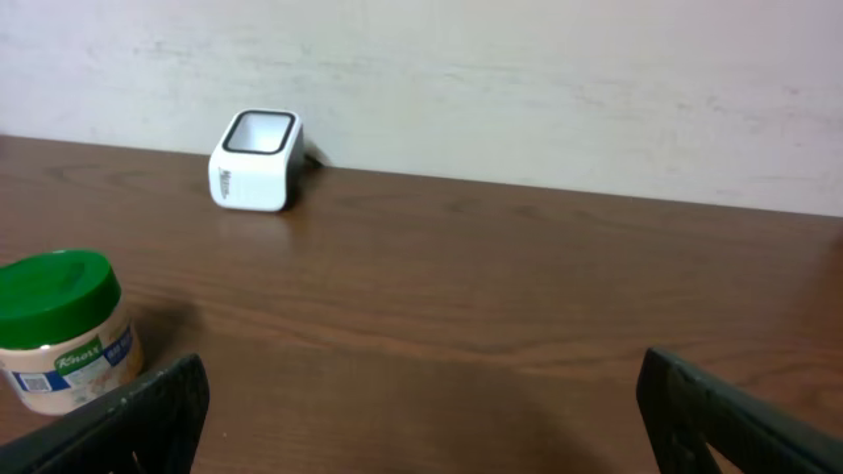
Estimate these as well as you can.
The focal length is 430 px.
The distance from the fingertips to the jar is 24 cm.
